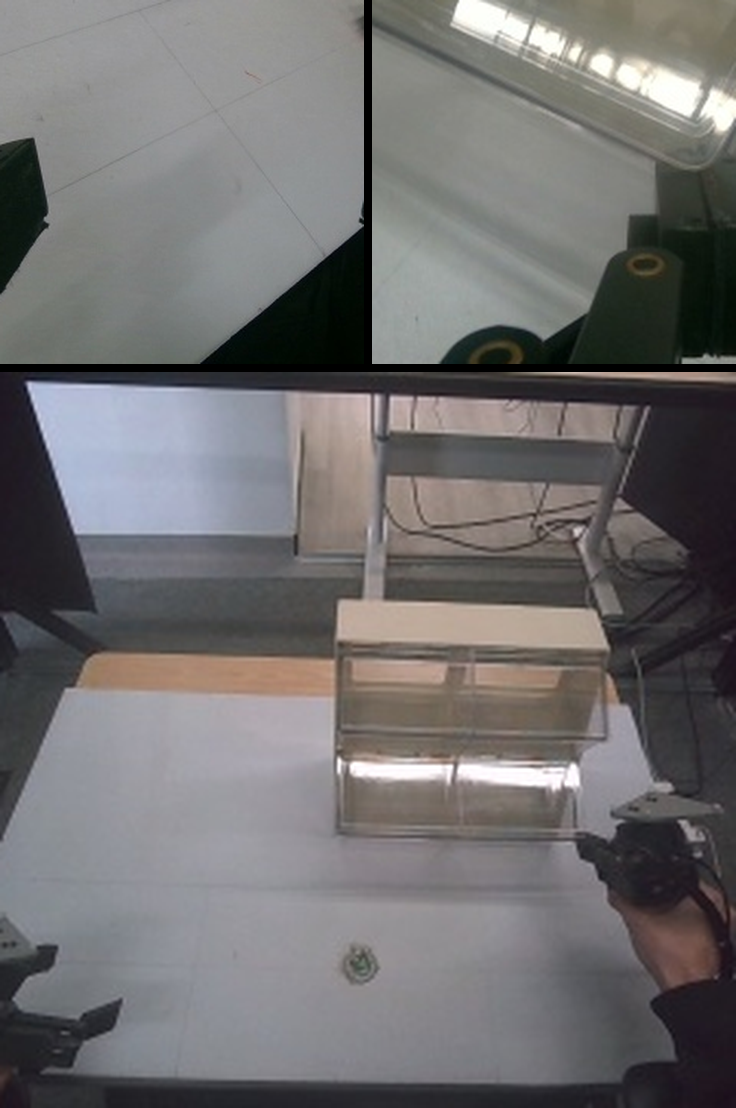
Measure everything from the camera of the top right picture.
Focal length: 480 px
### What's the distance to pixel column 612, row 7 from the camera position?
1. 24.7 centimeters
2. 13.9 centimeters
1

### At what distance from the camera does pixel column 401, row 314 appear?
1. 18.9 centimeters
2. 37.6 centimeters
1

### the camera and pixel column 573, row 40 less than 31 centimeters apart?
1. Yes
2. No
1

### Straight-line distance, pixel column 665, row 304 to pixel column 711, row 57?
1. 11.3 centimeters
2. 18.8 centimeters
2

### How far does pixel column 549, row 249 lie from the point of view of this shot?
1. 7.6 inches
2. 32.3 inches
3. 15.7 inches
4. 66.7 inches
1

